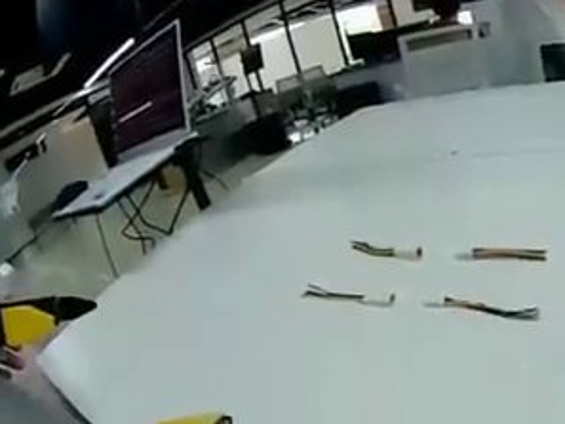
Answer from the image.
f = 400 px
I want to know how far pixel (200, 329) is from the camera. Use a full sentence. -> The z-distance from the camera to pixel (200, 329) is 40.4 centimeters.
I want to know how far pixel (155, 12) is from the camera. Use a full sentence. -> The z-distance from the camera to pixel (155, 12) is 515.6 centimeters.
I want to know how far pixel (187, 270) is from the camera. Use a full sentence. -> The z-distance from the camera to pixel (187, 270) is 57.1 centimeters.
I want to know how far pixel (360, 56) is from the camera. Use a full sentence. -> The z-distance from the camera to pixel (360, 56) is 516.5 centimeters.
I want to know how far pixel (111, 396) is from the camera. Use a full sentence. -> The z-distance from the camera to pixel (111, 396) is 35.8 centimeters.
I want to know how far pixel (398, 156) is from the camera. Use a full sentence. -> The z-distance from the camera to pixel (398, 156) is 67.6 centimeters.
